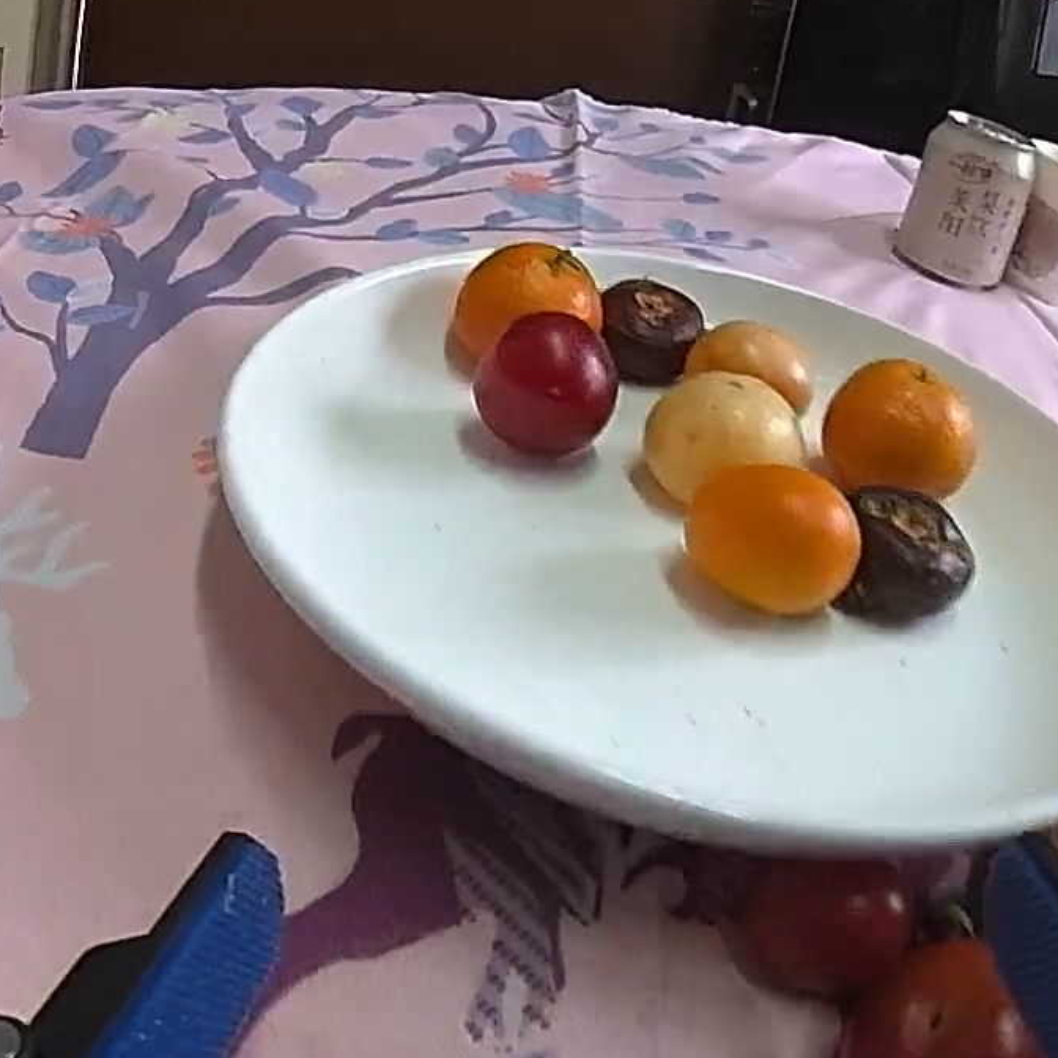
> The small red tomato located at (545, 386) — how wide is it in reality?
3.7 centimeters wide.
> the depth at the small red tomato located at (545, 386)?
25.0 centimeters or so.
